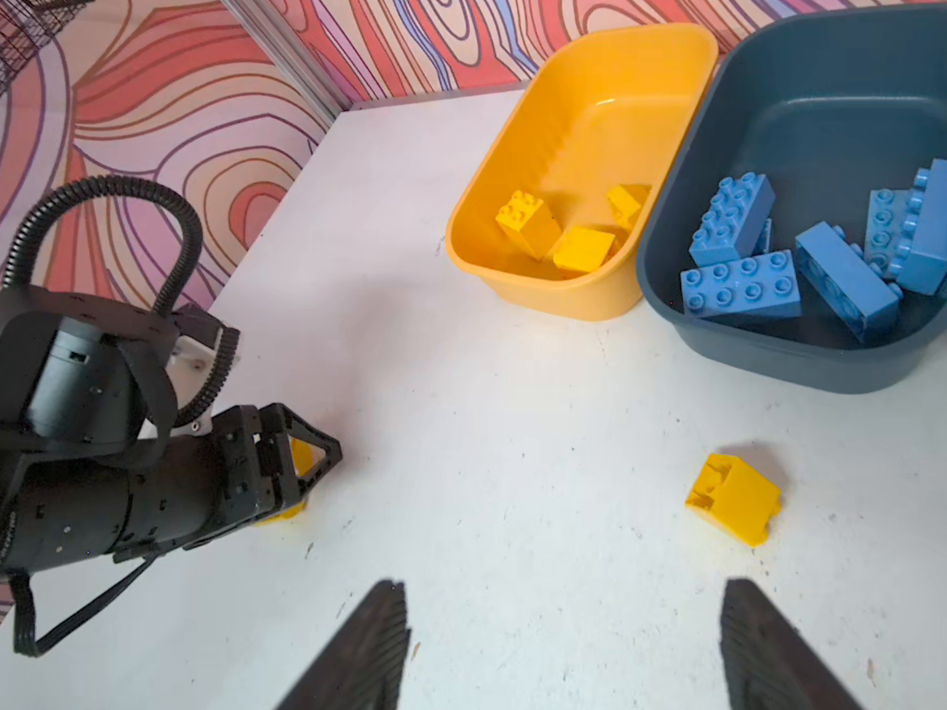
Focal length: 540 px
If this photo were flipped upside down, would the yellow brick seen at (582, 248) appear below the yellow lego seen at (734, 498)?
yes
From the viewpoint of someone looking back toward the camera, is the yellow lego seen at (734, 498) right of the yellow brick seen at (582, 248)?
no
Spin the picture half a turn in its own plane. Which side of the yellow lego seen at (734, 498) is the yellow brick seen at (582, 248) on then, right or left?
right
